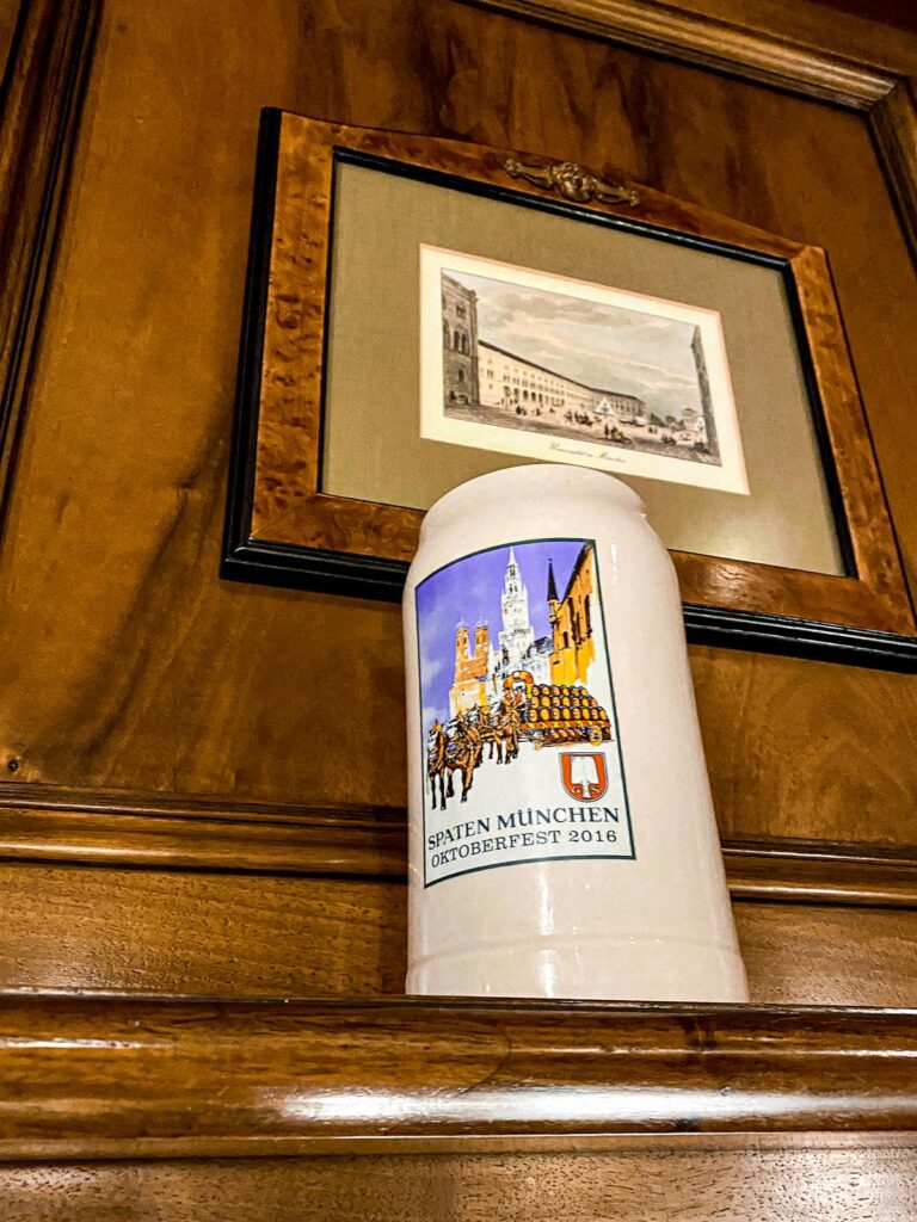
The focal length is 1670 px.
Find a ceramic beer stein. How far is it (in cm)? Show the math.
Position in the image: (558, 754)
Opposite edges: (517, 468), (591, 997)
Apparent span = √((591 - 517)² + (997 - 468)²) = 534 px
Real span ≈ 18.9 cm
Distance = focal length × real span / apparent span = 1670 × 18.9 / 534 = 59.1 cm
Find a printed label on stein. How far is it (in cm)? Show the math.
Position in the image: (518, 713)
Opposite edges: (514, 544), (523, 862)
Apparent span = √((523 - 514)² + (862 - 544)²) = 318 px
Real span ≈ 11.4 cm
Distance = focal length × real span / apparent span = 1670 × 11.4 / 318 = 59.9 cm
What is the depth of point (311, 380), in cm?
82.7
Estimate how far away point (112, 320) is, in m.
0.831
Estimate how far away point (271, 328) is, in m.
0.836
